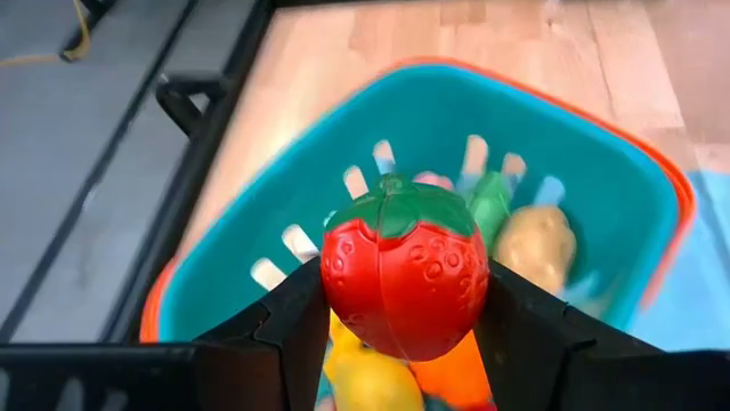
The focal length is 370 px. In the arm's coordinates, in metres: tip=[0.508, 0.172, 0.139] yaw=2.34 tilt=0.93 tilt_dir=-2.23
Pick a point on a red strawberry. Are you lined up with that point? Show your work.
Red strawberry: pixel (406, 268)
Where the gripper would land, going straight down: (402, 274)
Error right in the image ≈ 0.004 m
Error up in the image ≈ -0.011 m
Image right, in the arm's axes = (cos(yaw), sin(yaw)) = (cos(2.34), sin(2.34)) = (-0.696, 0.718)
Image up, in the arm's axes = (-sin(yaw), cos(yaw)) = (-0.718, -0.696)
Move = error right * image right + error up * image up = 0.004 * (-0.696, 0.718) + (-0.011) * (-0.718, -0.696) = (0.005, 0.011) m
Goal = tip + move = (0.508, 0.172) + (0.005, 0.011) = (0.513, 0.183) m
Length of the move = sqrt(0.005^2 + 0.011^2) = 0.012 m
Lined up (within 0.02 m)? 0.012 < 0.02, so yes
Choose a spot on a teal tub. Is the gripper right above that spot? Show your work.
Teal tub: pixel (593, 171)
Where the gripper would land, going straight down: (402, 274)
Error right in the image ≈ 0.095 m
Error up in the image ≈ 0.074 m
Image right, in the arm's axes = (cos(yaw), sin(yaw)) = (cos(2.34), sin(2.34)) = (-0.696, 0.718)
Image up, in the arm's axes = (-sin(yaw), cos(yaw)) = (-0.718, -0.696)
Move = error right * image right + error up * image up = 0.095 * (-0.696, 0.718) + 0.074 * (-0.718, -0.696) = (-0.119, 0.017) m
Goal = tip + move = (0.508, 0.172) + (-0.119, 0.017) = (0.389, 0.189) m
Length of the move = sqrt((-0.119)^2 + 0.017^2) = 0.120 m
Lined up (within 0.02 m)? 0.120 >= 0.02, so no
